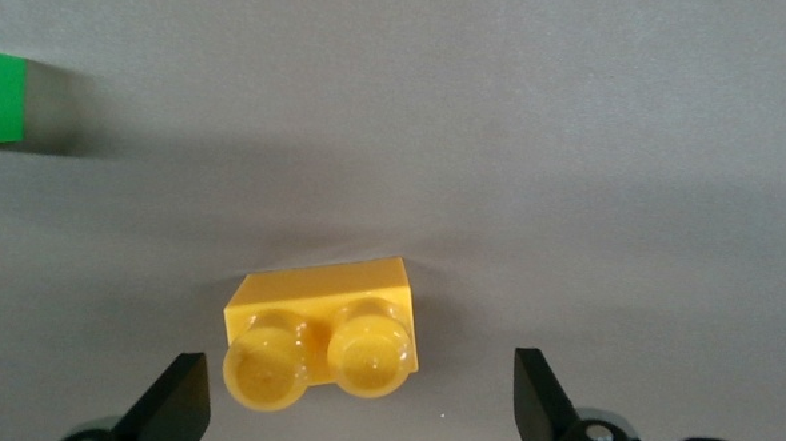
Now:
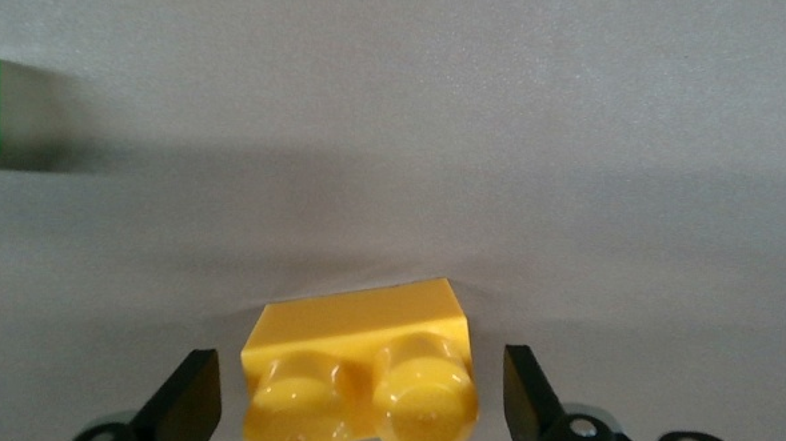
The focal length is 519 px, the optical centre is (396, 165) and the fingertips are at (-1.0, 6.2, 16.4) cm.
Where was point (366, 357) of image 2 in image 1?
[326, 316]
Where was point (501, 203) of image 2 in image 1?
[449, 195]
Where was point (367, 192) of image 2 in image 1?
[336, 182]
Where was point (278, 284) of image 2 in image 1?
[258, 257]
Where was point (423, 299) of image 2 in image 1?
[378, 272]
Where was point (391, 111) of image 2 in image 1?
[358, 114]
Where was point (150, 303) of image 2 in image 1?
[148, 269]
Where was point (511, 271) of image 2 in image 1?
[457, 253]
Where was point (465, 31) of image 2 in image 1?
[423, 48]
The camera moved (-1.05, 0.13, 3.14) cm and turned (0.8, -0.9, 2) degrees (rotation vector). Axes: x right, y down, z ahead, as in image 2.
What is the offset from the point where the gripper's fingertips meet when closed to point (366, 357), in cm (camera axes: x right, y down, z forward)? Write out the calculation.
Match in image 1: (326, 316)
Lens distortion: small
Without the rotation = (326, 316) rotated by (-0.8, 0.9, -2) degrees = (339, 326)
Shift in y = 326 - 357 = -31 px
Pixels from centre = 326 - 165 = 161 px
Depth = (focal length * move down - pixels from centre * move ahead) / shift = (519 * 0.13 - 161 * 3.14) / (-31) = (67.47 - 505.54) / (-31) = -438.07 / (-31) = 14.1 cm
Right of the camera = (x - centre x) * depth / focal length = (366 - 396) * 14.1 / 519 = -0.8 cm
Down from the camera = (y - centre y) * depth / focal length = (357 - 165) * 14.1 / 519 = 5.2 cm
From the fingertips = (right, down, depth) - fingertips = (-0.8, 5.2, 14.1) - (-1.0, 6.2, 16.4) = (0.2, -1.0, -2.3) cm
Between the fingers? maybe
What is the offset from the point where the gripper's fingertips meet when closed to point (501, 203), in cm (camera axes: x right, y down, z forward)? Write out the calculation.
Match in image 1: (449, 195)
Lens distortion: small
Without the rotation = (449, 195) rotated by (-0.8, 0.9, -2) degrees = (458, 200)
Shift in x = 458 - 501 = -43 px
Pixels from centre = 458 - 396 = 62 px
Depth = (focal length * move right - pixels from centre * move ahead) / shift = (519 * (-1.05) - 62 * 3.14) / (-43) = (-544.95 - 194.68) / (-43) = -739.63 / (-43) = 17.2 cm
Right of the camera = (x - centre x) * depth / focal length = (501 - 396) * 17.2 / 519 = 3.5 cm
Down from the camera = (y - centre y) * depth / focal length = (203 - 165) * 17.2 / 519 = 1.3 cm
From the fingertips = (right, down, depth) - fingertips = (3.5, 1.3, 17.2) - (-1.0, 6.2, 16.4) = (4.5, -4.9, 0.8) cm
Between the fingers? no
